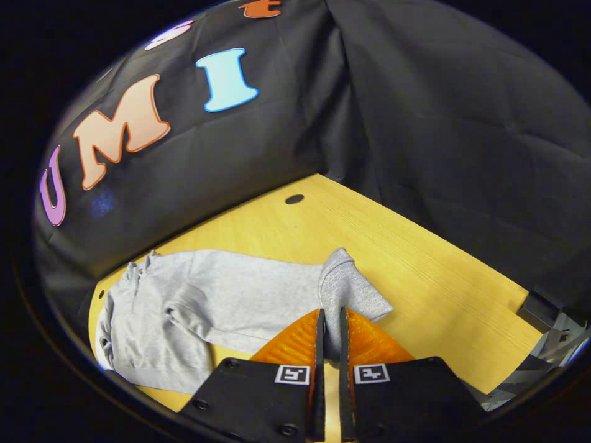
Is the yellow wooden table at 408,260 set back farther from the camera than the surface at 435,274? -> yes
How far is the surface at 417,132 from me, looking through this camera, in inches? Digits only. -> 20.5
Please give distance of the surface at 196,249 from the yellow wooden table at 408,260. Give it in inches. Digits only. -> 18.2
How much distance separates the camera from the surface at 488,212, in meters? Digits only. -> 0.418
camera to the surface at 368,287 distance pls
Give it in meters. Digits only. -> 0.153
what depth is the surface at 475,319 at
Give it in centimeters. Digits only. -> 13.4
